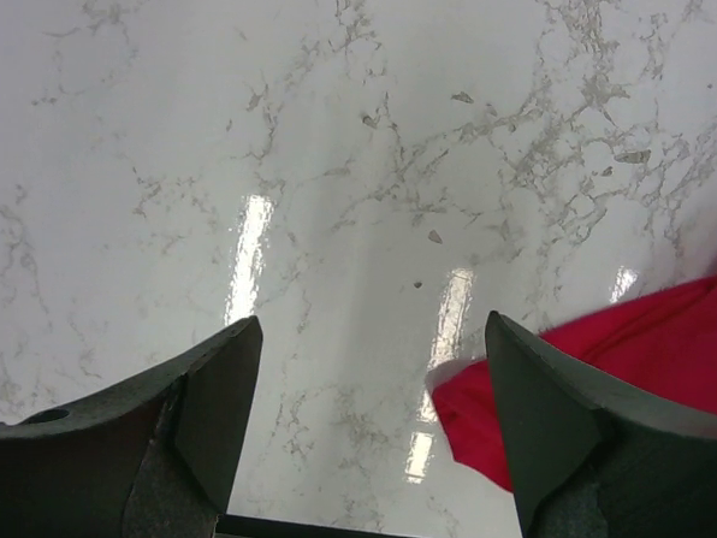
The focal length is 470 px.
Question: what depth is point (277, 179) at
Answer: 30.0 centimetres

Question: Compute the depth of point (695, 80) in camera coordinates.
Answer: 30.9 centimetres

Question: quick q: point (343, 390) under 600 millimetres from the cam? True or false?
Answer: true

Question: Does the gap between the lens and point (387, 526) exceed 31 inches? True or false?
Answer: false

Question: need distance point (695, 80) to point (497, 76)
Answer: 14.0 centimetres

